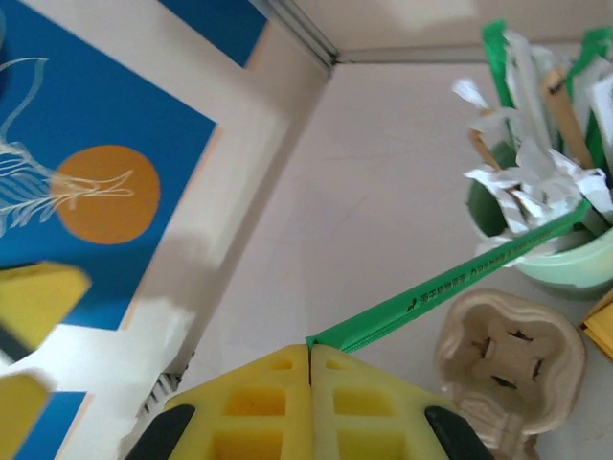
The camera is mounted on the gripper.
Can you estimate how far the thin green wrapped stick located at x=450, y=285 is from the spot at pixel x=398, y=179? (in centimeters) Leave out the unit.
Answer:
41.9
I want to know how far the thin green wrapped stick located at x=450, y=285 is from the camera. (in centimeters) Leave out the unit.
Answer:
13.3
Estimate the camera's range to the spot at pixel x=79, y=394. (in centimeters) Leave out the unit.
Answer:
66.1
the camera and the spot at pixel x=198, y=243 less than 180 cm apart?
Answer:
yes
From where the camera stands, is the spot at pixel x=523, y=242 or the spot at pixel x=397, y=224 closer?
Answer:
spot at pixel x=523, y=242
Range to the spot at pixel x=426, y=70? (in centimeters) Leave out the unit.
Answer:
56.4
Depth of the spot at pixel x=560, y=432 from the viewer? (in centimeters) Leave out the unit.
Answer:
33.1
